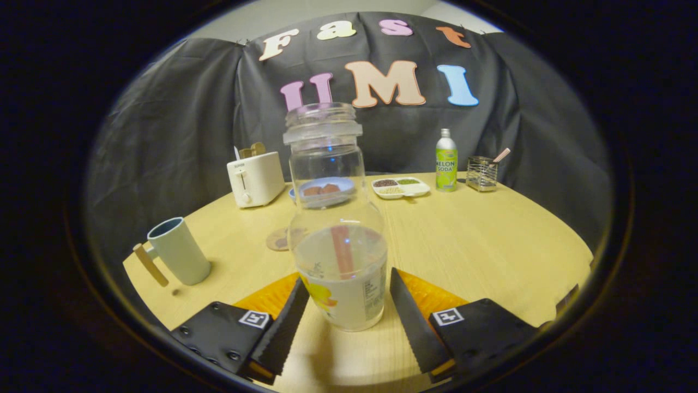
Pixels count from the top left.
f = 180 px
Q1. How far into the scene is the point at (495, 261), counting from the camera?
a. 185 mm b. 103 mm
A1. a. 185 mm

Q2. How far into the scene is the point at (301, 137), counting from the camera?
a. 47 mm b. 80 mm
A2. b. 80 mm

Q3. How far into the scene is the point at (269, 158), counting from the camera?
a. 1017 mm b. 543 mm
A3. b. 543 mm

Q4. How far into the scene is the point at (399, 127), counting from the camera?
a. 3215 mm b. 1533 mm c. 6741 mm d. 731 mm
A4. d. 731 mm

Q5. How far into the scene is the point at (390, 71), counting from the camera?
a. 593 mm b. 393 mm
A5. a. 593 mm

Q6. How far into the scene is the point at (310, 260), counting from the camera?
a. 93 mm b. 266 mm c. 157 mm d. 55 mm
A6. a. 93 mm

